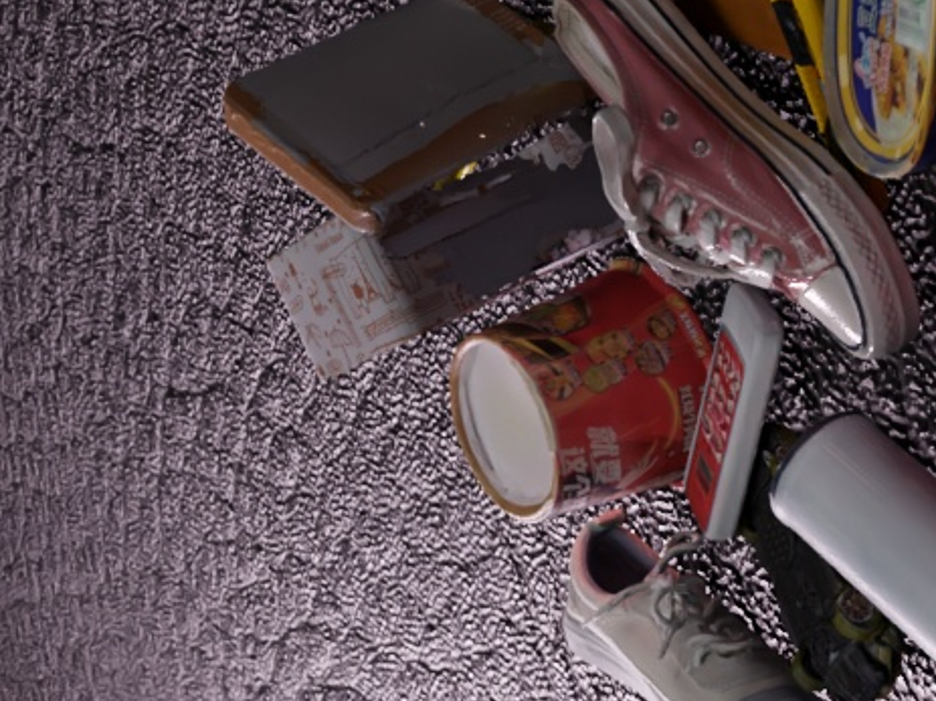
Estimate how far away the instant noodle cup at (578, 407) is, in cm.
104.0
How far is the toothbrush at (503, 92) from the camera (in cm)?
113.6
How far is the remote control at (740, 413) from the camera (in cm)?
97.5
